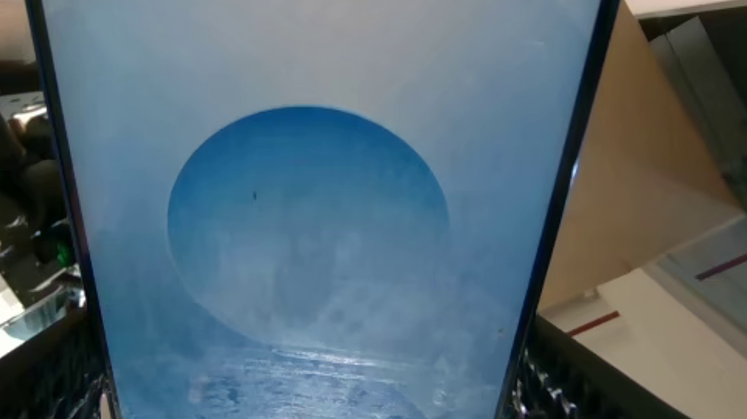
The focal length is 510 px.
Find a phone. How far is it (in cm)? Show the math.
Location: (316, 176)
Endpoints: (61, 160), (573, 160)
Size in pixels = 573 - 61 = 512 px
Physical size ≈ 7.4 cm
Depth = focal length × physical size / size in pixels = 510 × 7.4 / 512 = 7.4 cm
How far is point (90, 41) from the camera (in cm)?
6.7
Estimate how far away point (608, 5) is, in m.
0.063
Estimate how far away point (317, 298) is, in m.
0.082
